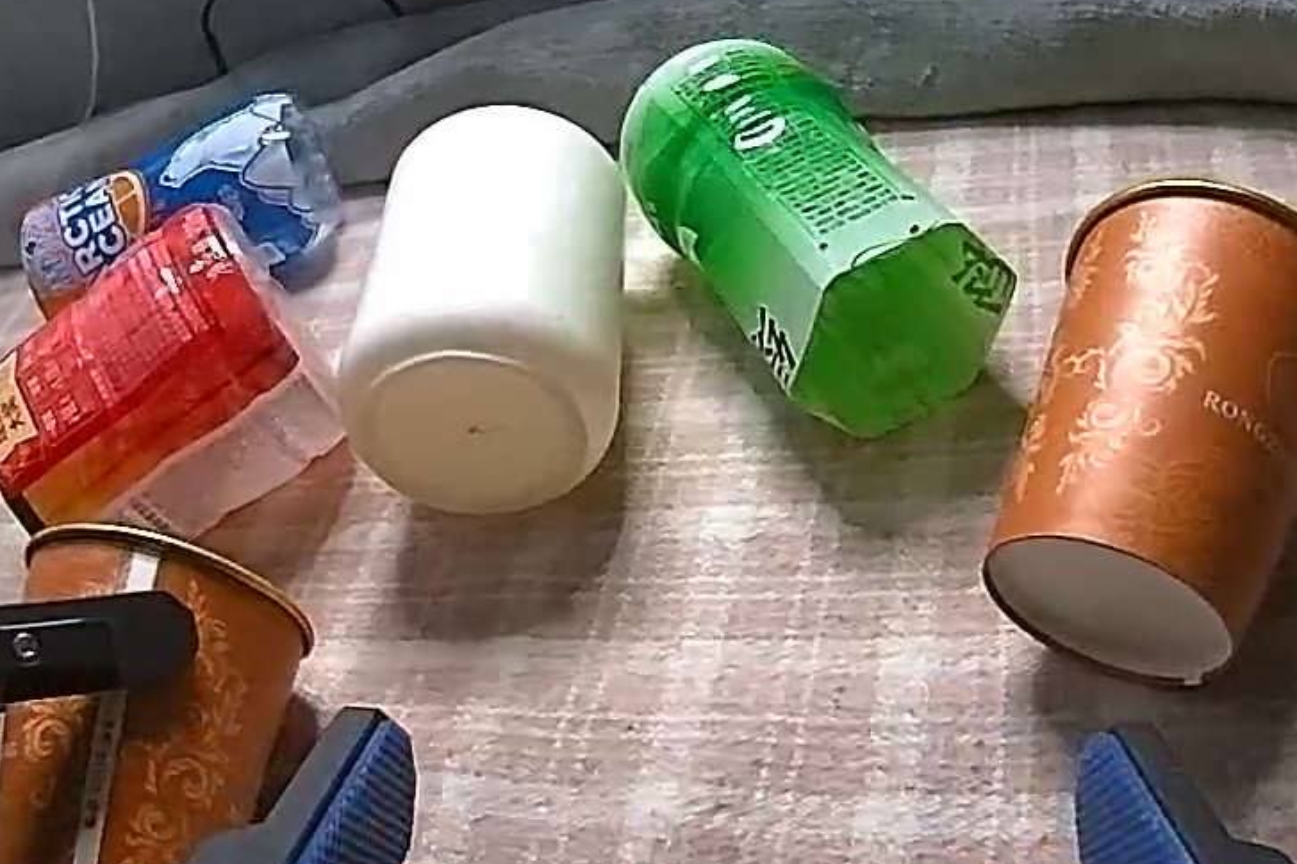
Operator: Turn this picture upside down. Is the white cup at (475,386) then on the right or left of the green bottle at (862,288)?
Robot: right
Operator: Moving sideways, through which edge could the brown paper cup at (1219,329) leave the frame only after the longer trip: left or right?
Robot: left
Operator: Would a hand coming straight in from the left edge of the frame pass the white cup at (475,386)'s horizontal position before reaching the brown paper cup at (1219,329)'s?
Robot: yes
